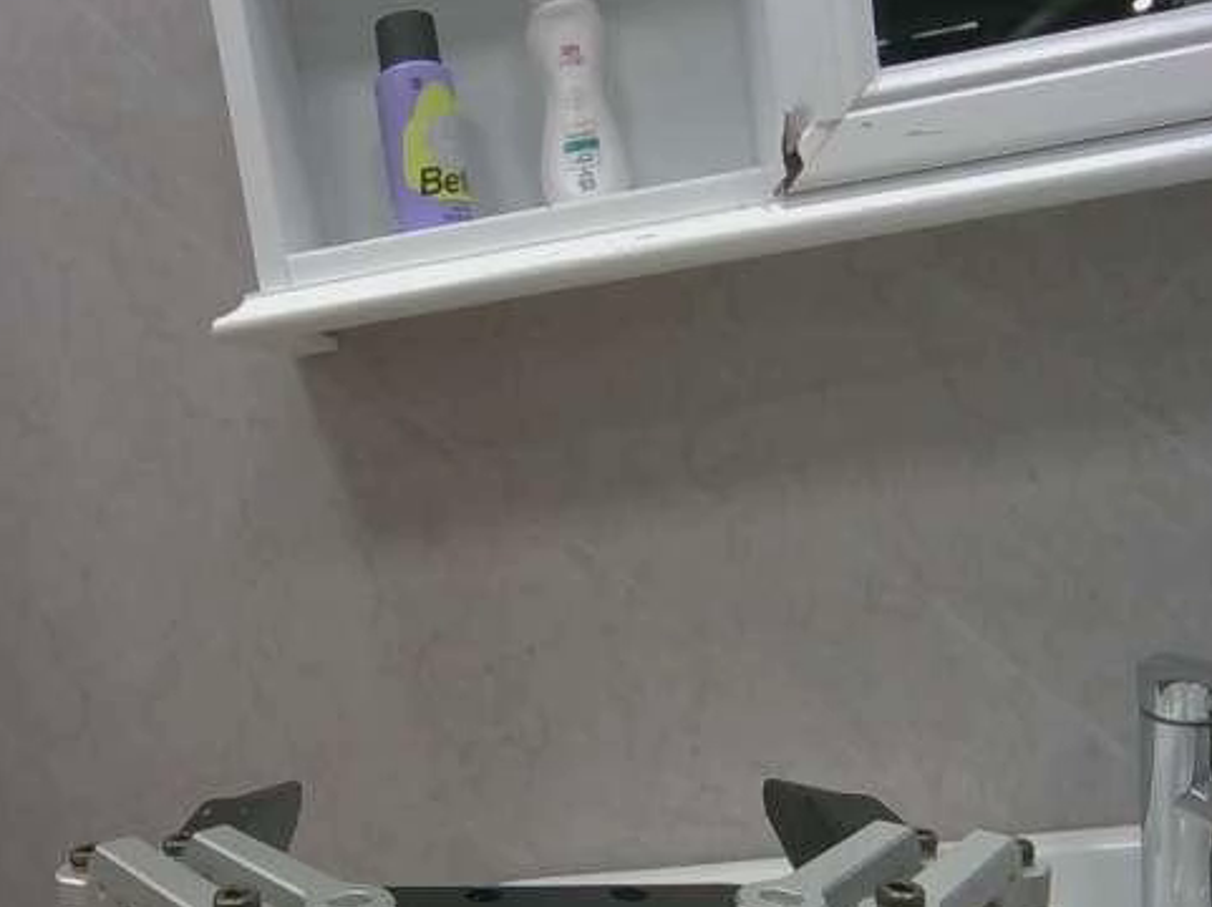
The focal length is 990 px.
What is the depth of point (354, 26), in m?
0.60
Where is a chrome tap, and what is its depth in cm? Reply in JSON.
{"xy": [1198, 822], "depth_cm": 51.3}
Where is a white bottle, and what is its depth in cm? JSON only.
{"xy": [583, 162], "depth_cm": 53.9}
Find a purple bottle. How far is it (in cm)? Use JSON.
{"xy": [432, 192], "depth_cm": 53.5}
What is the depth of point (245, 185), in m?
0.51
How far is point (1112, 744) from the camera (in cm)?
60.0
